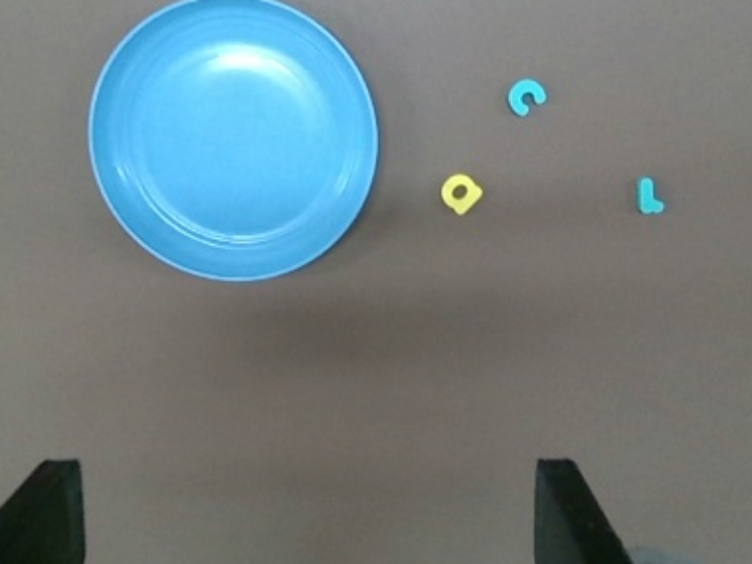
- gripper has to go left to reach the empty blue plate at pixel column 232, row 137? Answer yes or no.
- Yes
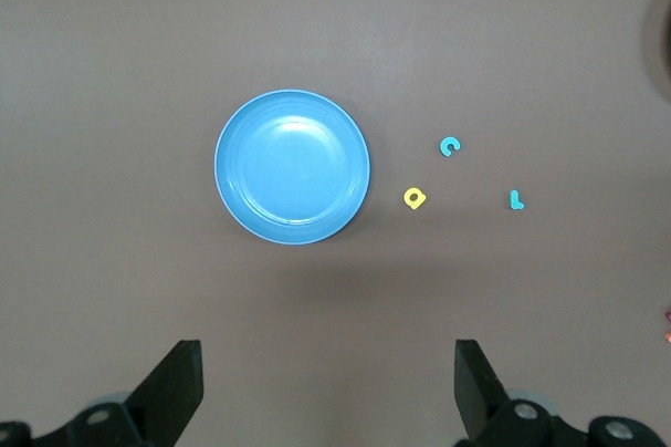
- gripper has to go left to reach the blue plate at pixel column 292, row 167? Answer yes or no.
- Yes
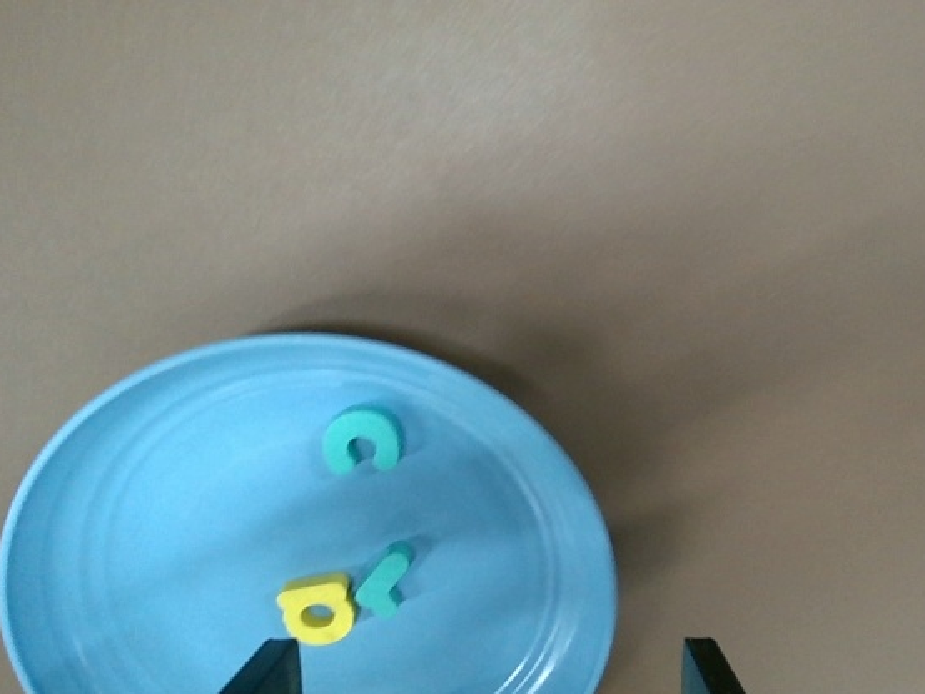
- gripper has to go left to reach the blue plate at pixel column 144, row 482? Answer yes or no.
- Yes
